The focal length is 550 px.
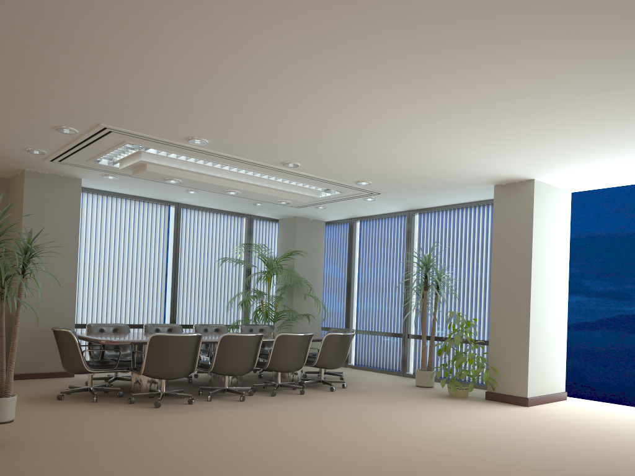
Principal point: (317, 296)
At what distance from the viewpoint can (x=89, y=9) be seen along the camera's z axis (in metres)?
3.44

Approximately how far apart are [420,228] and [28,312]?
6593 mm

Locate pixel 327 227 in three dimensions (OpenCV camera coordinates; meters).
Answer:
(0.22, -1.51, 11.93)

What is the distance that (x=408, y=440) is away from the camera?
5.16m

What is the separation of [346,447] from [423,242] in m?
5.87

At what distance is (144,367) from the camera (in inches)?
246

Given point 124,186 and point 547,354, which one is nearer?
point 547,354

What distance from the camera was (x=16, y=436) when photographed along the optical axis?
4.76m

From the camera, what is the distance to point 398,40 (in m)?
3.68

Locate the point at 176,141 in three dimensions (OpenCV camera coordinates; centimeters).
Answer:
(-160, -176, 620)

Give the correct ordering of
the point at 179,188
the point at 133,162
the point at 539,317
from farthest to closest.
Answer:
1. the point at 179,188
2. the point at 539,317
3. the point at 133,162

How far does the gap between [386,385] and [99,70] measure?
20.1ft

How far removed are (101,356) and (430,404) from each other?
4.42 metres

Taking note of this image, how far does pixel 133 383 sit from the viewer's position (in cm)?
707

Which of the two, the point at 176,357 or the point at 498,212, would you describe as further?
the point at 498,212

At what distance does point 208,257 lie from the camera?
10.7 m

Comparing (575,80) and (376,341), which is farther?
(376,341)

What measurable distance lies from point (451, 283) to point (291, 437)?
5.27 m

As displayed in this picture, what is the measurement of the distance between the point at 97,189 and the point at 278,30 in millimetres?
6558

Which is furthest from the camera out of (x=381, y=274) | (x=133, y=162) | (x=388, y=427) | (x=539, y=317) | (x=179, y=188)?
(x=381, y=274)

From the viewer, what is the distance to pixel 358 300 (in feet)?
36.6

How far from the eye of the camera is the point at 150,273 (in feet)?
32.6

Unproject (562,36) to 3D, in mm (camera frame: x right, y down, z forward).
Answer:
(1587, -1682, 3547)
